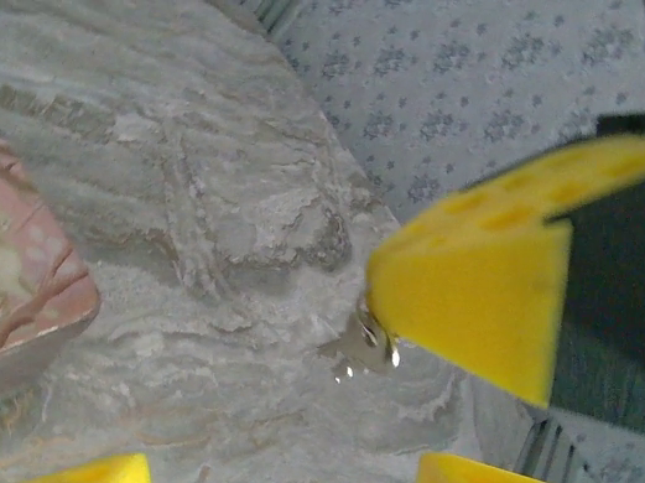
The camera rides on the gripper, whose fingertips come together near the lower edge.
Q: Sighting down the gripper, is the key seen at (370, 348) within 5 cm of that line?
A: Yes.
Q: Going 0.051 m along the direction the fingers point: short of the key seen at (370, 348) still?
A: No.
